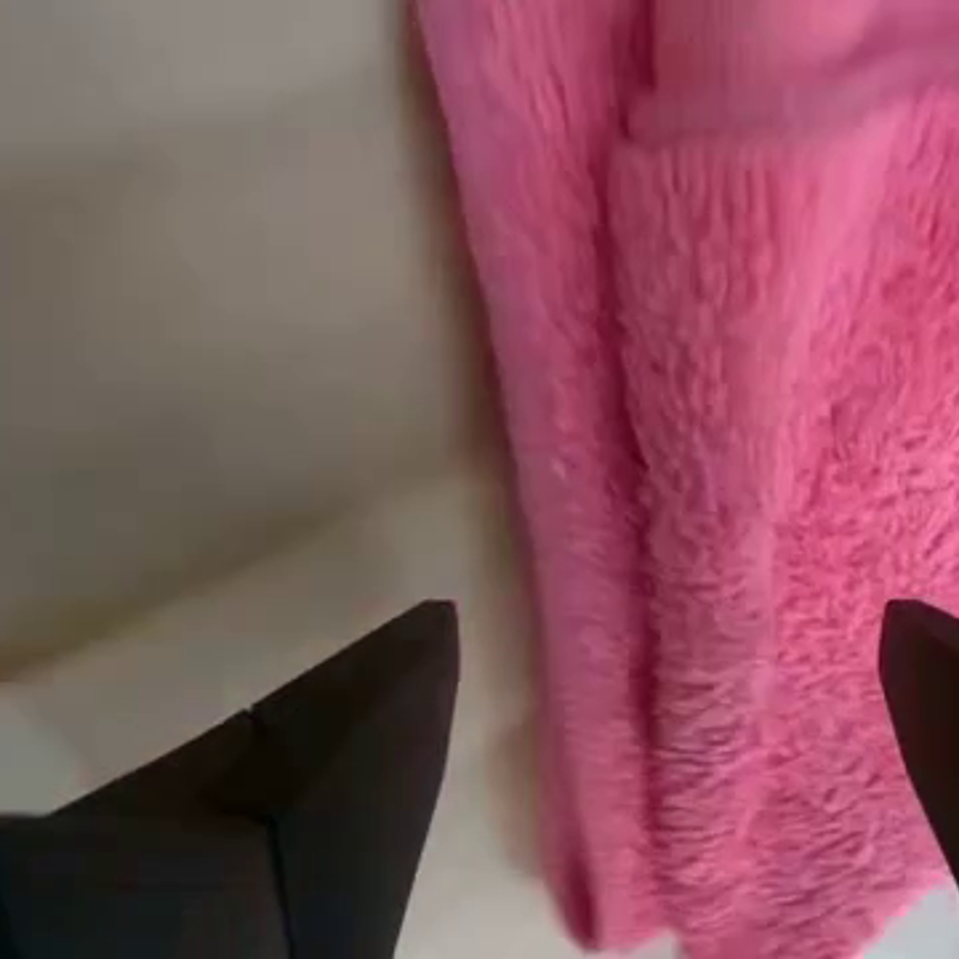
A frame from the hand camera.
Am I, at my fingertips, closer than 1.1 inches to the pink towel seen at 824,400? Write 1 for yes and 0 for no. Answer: 0
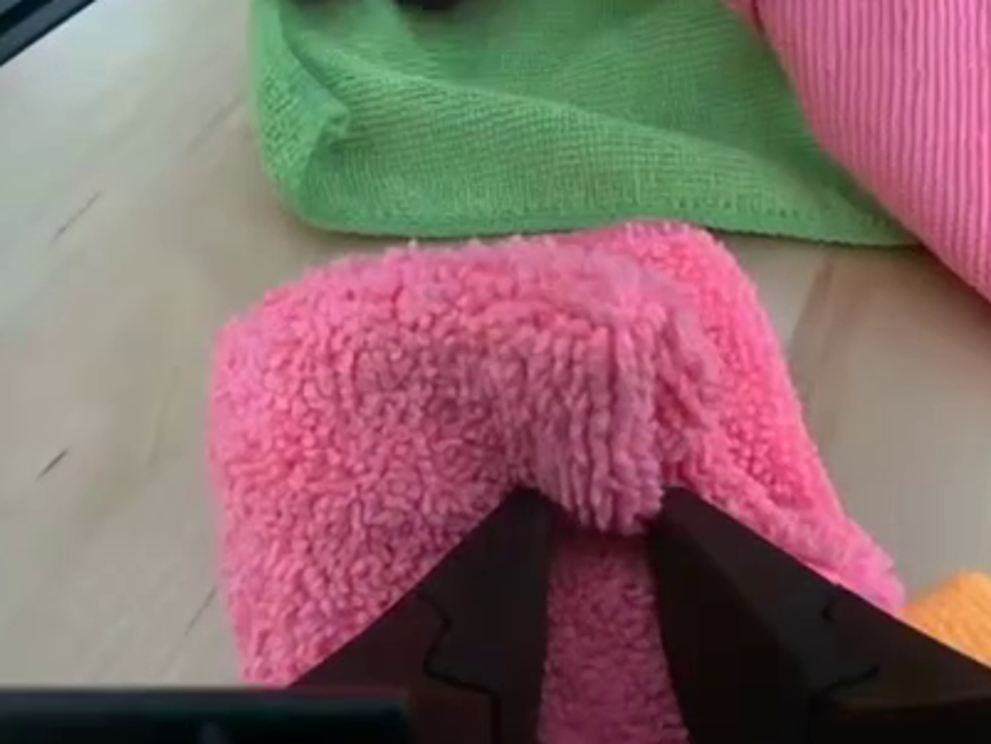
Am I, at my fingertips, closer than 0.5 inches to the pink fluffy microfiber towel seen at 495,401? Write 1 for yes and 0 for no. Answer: 0
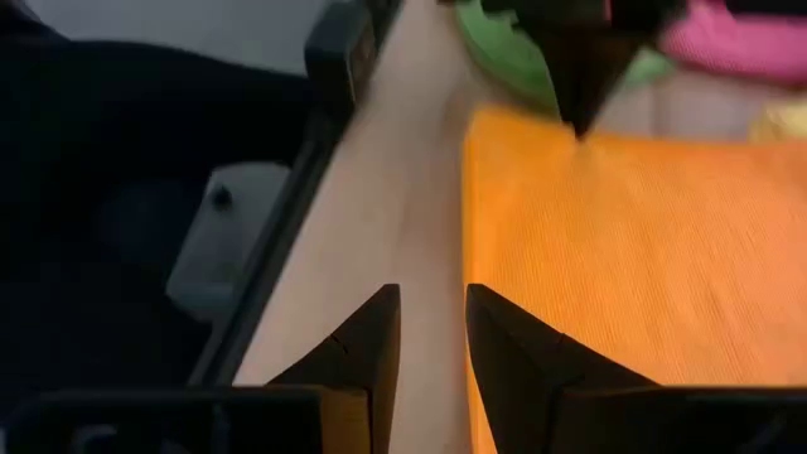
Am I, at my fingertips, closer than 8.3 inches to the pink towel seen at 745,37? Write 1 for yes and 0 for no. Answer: 0
